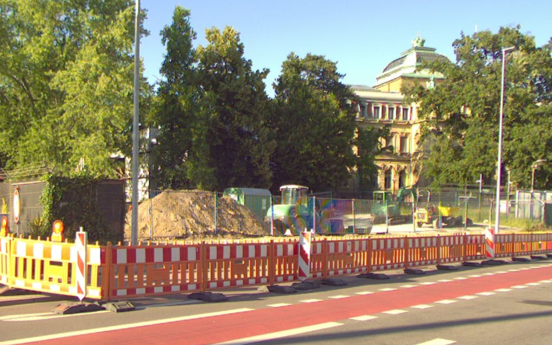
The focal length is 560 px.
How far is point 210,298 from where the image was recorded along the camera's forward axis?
1049cm

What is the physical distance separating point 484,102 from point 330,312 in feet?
213

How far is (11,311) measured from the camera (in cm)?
839

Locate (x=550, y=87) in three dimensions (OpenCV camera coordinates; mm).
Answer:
(30100, -8927, 71526)

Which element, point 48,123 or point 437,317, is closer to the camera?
point 437,317

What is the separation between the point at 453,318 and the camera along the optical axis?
29.6 ft

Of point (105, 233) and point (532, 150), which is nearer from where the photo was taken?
point (105, 233)

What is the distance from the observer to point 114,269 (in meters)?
13.2

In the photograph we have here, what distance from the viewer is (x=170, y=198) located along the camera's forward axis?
2496cm

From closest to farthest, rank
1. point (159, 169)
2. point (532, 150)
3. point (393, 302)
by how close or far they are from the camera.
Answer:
point (393, 302) < point (159, 169) < point (532, 150)

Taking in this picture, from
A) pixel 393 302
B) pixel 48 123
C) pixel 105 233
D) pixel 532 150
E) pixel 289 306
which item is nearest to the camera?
pixel 289 306

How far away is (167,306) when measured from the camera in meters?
9.49

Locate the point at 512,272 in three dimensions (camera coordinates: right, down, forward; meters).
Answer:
(6.62, 2.80, 17.51)

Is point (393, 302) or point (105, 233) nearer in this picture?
point (393, 302)

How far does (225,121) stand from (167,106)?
6.14m

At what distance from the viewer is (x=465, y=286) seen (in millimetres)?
13817

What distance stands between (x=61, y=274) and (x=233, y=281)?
403cm

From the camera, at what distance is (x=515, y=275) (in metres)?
16.5

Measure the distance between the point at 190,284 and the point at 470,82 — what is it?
67.1m

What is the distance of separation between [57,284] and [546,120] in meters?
68.1

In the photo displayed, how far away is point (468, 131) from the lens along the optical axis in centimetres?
8310

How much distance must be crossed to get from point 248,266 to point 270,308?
600 cm

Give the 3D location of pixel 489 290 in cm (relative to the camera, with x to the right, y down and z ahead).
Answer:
(448, 246, 1306)
